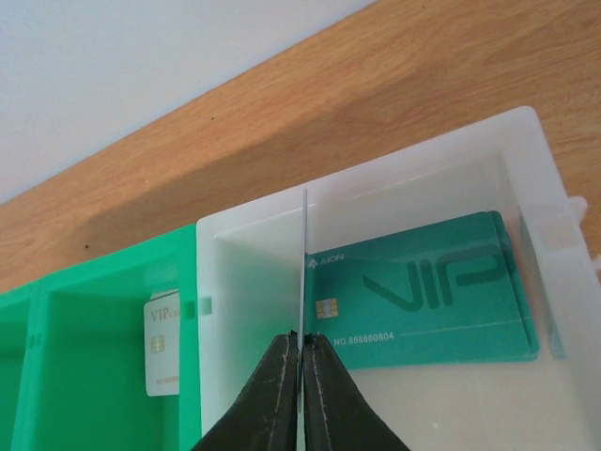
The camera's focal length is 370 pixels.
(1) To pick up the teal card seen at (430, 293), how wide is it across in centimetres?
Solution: Roughly 5.2 centimeters
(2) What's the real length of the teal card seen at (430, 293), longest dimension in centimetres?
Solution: Roughly 8.2 centimeters
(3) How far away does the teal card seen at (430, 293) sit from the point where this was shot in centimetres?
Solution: Roughly 14.4 centimeters
